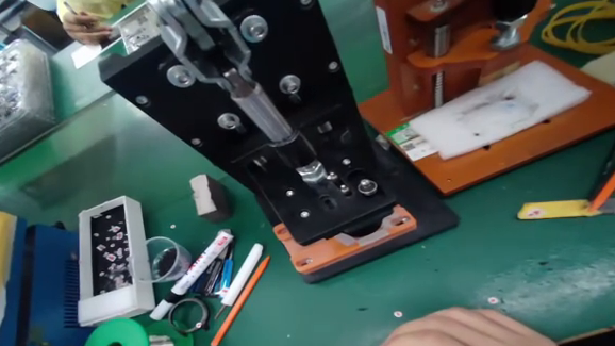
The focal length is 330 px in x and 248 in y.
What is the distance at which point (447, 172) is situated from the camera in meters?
0.306

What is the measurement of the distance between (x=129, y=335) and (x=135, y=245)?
152mm

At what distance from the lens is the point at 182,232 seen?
1.283 ft

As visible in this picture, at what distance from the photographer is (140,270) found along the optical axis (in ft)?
1.134

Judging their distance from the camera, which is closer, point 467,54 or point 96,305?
point 467,54

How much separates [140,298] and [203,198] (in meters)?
0.162

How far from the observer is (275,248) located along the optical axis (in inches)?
13.01

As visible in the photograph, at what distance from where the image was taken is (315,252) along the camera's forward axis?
0.287 metres

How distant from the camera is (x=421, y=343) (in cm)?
18.7

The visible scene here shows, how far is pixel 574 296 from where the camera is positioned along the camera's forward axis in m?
0.232

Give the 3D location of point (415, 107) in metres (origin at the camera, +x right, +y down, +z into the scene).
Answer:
(0.101, -0.078, 0.354)

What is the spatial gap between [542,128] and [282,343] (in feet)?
1.088

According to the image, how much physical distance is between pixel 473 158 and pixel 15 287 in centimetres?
45.5

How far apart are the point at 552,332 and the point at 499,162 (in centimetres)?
17.5

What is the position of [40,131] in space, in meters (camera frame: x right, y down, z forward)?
(-0.555, -0.111, 0.687)

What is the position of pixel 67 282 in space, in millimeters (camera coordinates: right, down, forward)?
(-277, 164, 335)

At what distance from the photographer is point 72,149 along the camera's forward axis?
0.628m

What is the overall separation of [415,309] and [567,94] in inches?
10.18

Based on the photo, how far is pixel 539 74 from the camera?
0.323 metres
